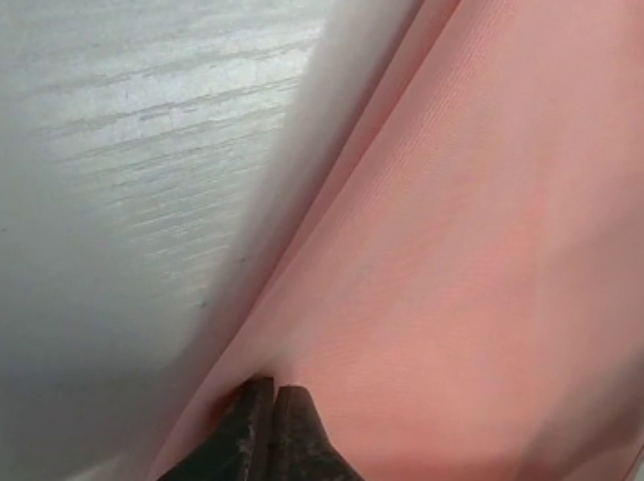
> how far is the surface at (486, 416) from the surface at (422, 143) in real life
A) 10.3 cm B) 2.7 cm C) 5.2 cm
A) 10.3 cm
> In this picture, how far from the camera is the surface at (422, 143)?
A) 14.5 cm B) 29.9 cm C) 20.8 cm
A) 14.5 cm
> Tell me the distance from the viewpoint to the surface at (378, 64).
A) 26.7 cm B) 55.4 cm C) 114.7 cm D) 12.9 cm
D) 12.9 cm
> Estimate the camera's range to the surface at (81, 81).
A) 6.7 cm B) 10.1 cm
B) 10.1 cm
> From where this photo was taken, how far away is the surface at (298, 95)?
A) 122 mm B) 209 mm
A) 122 mm
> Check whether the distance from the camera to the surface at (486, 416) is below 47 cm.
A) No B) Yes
B) Yes
